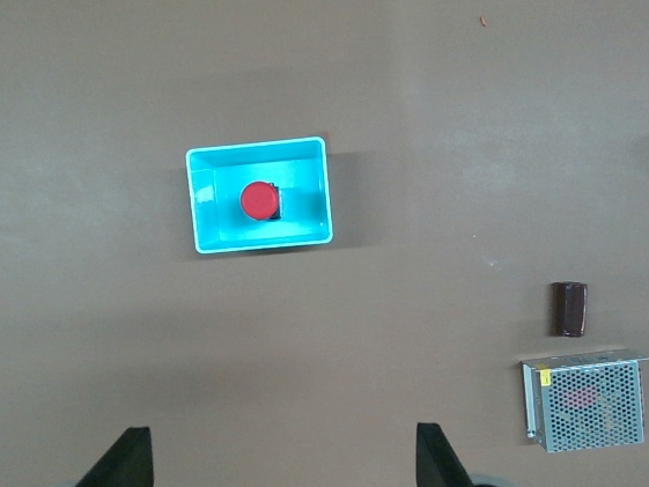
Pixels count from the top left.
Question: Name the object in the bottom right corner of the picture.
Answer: A perforated metal box, likely a power supply.

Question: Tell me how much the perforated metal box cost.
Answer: Can't tell from the photo.

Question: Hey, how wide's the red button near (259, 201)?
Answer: 41 mm

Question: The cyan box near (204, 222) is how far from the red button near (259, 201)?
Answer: 80 mm

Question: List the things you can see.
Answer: A blue tray holding a red round-topped object, a dark cylinder, a perforated metal box, and two dark gripper fingers are on or above a grey-brown surface.

